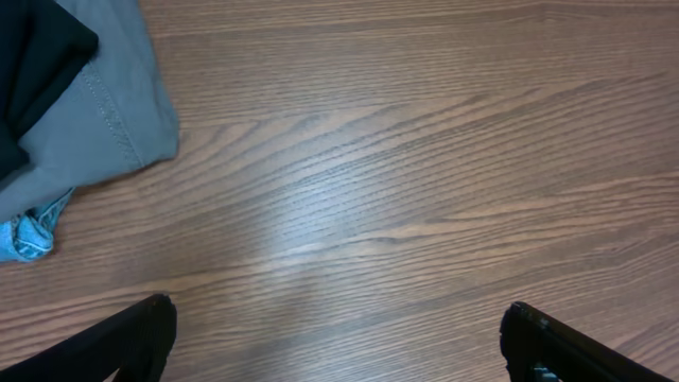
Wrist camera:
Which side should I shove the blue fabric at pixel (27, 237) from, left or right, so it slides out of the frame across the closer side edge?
right

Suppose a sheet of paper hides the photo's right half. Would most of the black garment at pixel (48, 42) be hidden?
no

